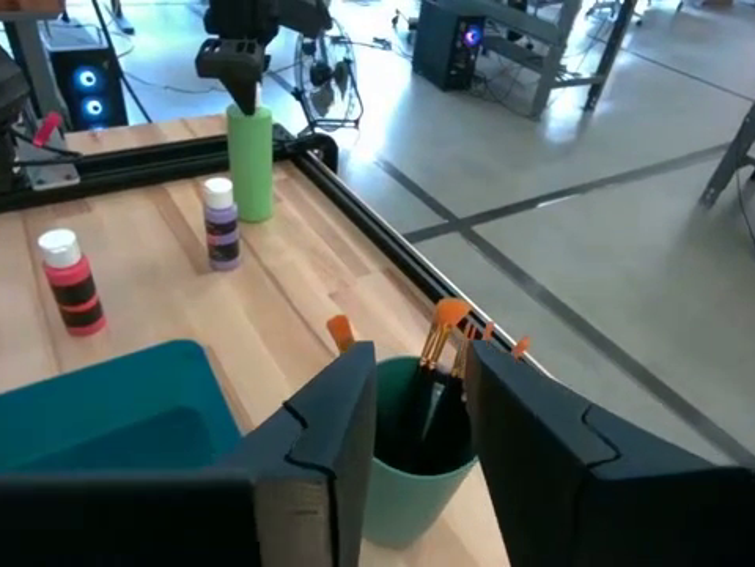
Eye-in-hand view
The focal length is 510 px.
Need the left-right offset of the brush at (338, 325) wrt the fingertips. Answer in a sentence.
In the left-right direction, the brush at (338, 325) is displaced from the claw by 0.035 m left.

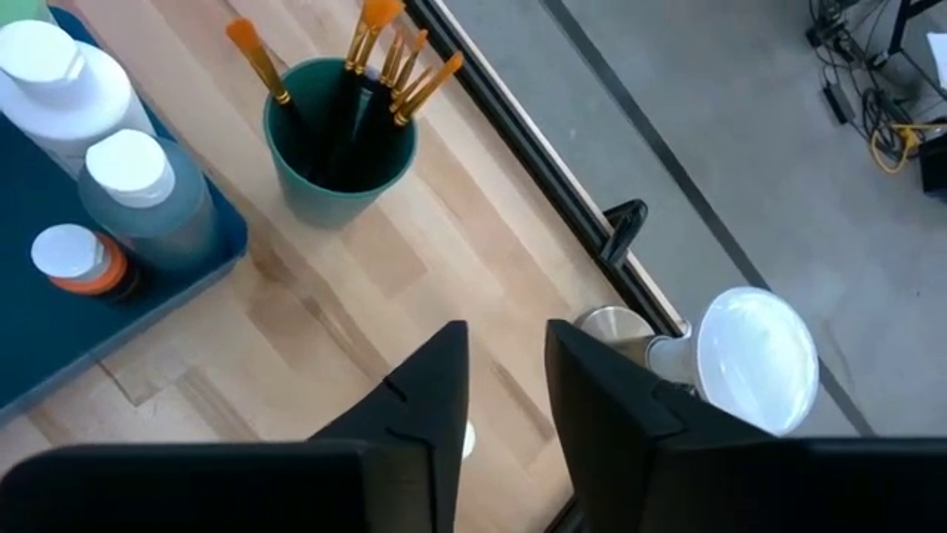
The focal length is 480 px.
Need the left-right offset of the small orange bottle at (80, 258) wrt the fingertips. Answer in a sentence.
In the left-right direction, the small orange bottle at (80, 258) is displaced from the claw by 0.202 m left.

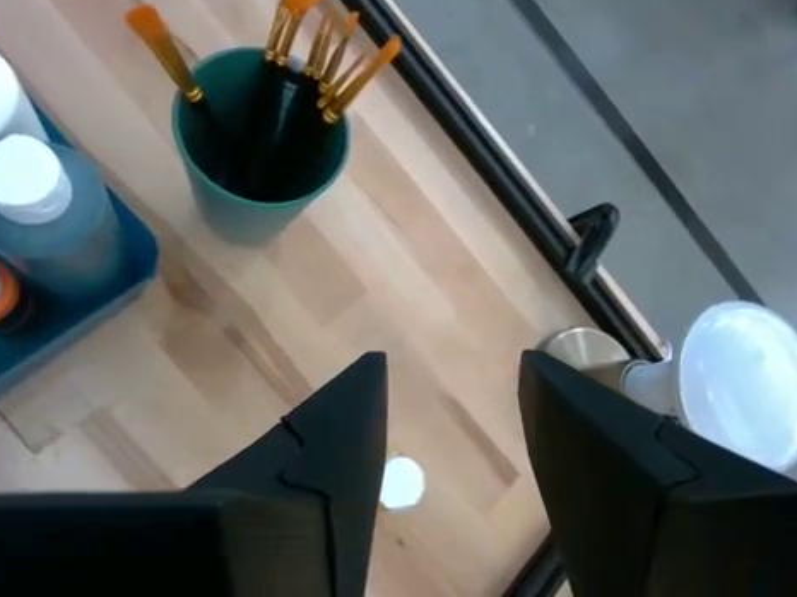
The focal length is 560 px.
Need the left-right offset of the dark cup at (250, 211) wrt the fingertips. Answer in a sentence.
In the left-right direction, the dark cup at (250, 211) is displaced from the claw by 0.092 m left.

